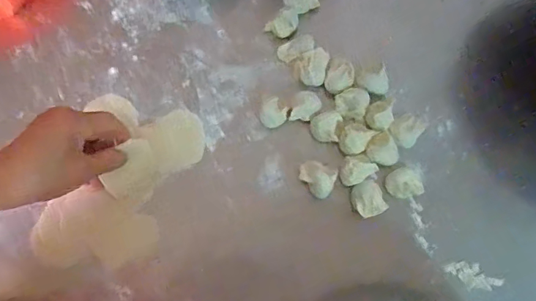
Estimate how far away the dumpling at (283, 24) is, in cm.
51.5
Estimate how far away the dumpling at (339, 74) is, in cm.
49.3
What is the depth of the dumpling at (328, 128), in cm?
48.4
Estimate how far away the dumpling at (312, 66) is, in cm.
49.6
